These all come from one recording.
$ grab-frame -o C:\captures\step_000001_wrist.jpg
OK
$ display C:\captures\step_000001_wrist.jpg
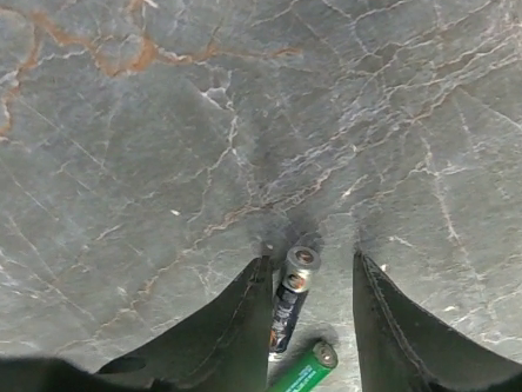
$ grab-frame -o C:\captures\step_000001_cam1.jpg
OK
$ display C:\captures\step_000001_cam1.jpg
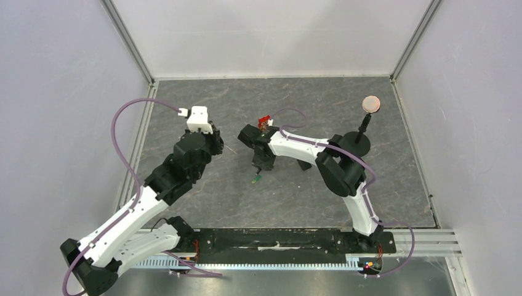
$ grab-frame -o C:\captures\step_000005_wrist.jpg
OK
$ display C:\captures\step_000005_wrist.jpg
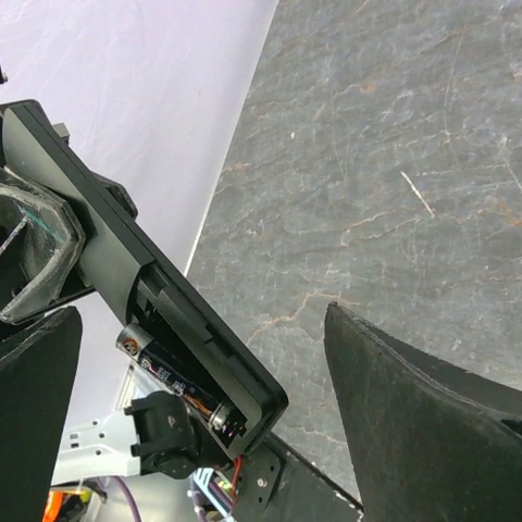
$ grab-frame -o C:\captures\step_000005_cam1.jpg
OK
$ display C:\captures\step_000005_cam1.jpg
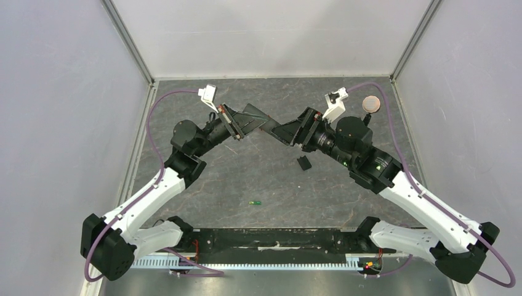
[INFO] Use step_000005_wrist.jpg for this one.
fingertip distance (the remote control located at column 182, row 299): 1.5 cm
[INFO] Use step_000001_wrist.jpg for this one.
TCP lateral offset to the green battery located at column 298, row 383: left by 0.5 cm
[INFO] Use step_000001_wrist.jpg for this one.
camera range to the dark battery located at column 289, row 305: 15.9 cm
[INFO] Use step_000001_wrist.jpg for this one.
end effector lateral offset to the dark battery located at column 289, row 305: left by 0.7 cm
